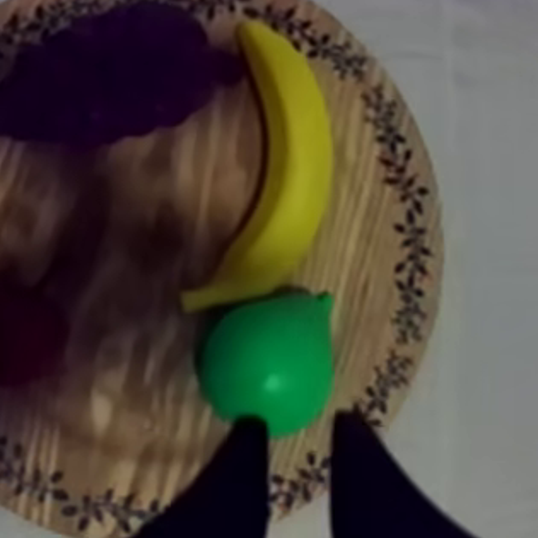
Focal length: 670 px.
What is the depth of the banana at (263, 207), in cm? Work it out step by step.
True size ≈ 12.5 cm
Opposite edges: (244, 300), (296, 51)
Size in the image = √((296 - 244)² + (300 - 51)²) = 254 px
Distance from the camera = focal length · true size / size in the image = 670 · 12.5 / 254 = 33.0 cm
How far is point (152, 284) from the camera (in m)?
0.320
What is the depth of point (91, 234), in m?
0.304
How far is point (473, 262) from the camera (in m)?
0.408
